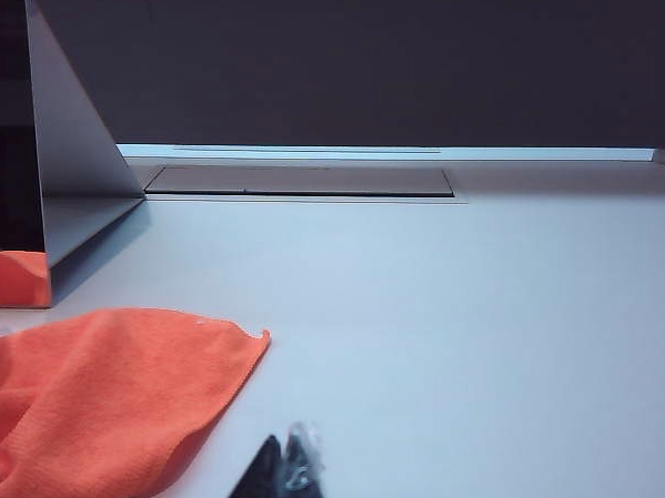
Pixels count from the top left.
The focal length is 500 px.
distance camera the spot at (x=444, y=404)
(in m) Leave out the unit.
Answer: 0.308
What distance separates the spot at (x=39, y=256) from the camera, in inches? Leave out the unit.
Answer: 15.3
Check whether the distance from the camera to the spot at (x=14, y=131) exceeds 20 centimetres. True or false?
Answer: true
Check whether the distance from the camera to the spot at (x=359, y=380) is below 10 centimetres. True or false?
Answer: false
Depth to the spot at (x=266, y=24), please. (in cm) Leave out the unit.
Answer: 61.7
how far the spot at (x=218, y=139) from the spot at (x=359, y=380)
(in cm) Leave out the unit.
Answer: 46.7
